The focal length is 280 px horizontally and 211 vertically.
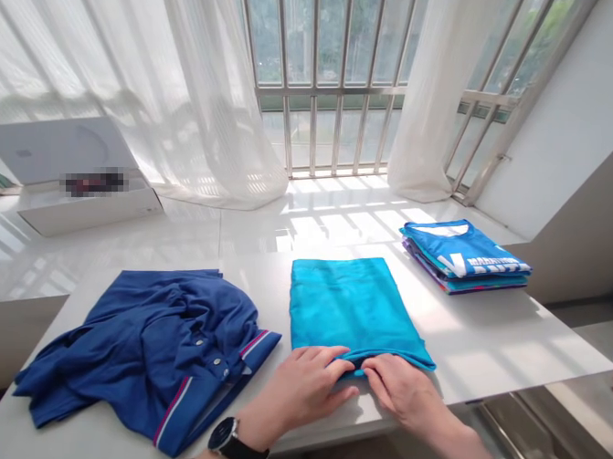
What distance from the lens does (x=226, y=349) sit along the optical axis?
16.80 inches

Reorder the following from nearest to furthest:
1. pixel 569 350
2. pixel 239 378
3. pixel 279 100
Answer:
1. pixel 239 378
2. pixel 569 350
3. pixel 279 100

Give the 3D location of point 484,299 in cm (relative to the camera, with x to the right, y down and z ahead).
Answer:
(35.8, 18.5, 54.7)

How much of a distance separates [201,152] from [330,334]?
89.4 centimetres

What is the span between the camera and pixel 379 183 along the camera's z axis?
1.247m

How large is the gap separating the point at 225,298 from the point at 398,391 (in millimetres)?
336

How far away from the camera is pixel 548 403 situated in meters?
0.634

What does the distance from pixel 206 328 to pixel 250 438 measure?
9.01 inches

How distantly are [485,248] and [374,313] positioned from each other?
0.287m

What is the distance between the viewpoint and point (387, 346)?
434 millimetres

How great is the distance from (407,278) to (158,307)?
49.9cm

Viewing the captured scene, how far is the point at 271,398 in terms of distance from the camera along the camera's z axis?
0.315 metres

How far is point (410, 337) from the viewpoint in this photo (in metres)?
0.456

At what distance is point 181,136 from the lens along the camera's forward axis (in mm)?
999

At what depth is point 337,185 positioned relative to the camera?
47.78 inches

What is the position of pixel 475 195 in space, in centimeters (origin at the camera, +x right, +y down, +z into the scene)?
(61.0, -15.9, 102.0)

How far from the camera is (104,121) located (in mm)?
979

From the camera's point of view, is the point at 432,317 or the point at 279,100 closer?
the point at 432,317

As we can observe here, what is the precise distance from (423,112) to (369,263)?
30.77 inches

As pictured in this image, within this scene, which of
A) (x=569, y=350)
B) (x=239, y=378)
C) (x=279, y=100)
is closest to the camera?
(x=239, y=378)

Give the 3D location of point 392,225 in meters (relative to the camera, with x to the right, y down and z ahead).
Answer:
(0.286, -0.014, 0.932)

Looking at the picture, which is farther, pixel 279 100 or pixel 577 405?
pixel 279 100
